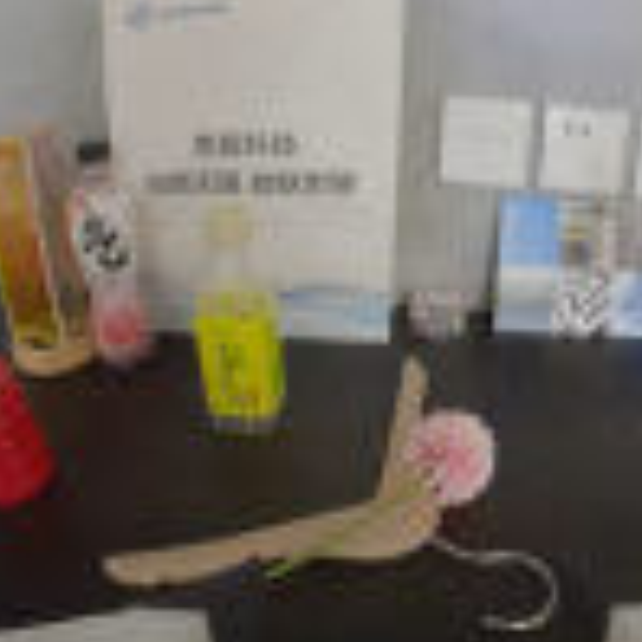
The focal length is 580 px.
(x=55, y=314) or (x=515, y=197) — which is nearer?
(x=55, y=314)

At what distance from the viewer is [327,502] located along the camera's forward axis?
36.6cm

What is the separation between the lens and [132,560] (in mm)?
312

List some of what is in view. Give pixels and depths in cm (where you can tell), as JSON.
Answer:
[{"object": "yellow bottle", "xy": [236, 327], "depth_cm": 37.9}, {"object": "white paper bag", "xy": [262, 100], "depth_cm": 43.7}, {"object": "tall amber container", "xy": [22, 256], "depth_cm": 47.4}, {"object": "wooden clothes hanger", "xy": [301, 528]}, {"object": "flower", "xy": [450, 450], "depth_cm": 35.0}]

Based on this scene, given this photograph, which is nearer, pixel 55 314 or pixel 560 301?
pixel 55 314

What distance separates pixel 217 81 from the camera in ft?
1.414

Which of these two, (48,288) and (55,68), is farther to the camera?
(55,68)

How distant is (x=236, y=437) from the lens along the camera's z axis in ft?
1.408

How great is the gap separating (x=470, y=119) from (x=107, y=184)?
33.8 cm

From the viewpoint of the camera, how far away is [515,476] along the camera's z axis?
14.86 inches

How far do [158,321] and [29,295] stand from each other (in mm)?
140

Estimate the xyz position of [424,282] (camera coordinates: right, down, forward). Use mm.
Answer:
(111, -42, 601)

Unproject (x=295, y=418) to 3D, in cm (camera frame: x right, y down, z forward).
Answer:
(-2.2, 7.8, 44.8)

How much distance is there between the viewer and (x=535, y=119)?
499 mm

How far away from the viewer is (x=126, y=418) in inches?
17.66

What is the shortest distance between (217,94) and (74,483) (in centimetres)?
32.5

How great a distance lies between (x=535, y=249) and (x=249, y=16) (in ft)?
1.146

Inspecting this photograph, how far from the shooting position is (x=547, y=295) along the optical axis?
53.9 cm
